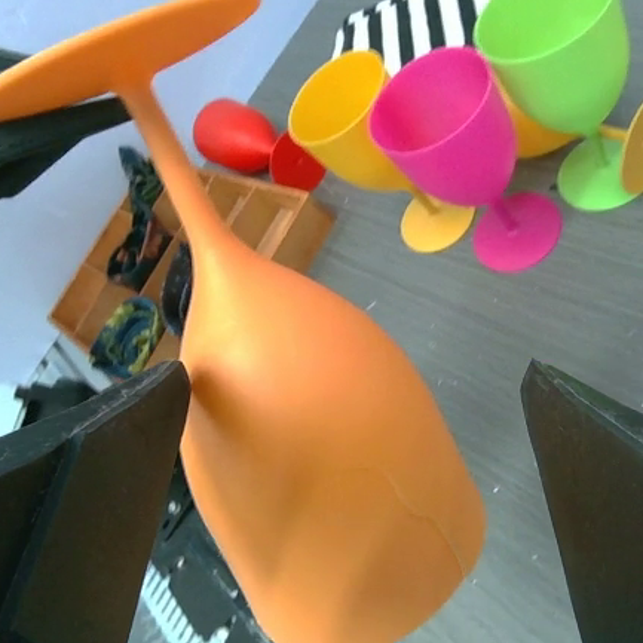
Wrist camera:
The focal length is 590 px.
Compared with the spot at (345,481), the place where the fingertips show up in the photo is higher.
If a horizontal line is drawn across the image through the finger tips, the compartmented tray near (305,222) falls above it.
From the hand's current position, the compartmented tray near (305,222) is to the left.
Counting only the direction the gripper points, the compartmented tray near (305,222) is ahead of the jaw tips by 13.9 inches.
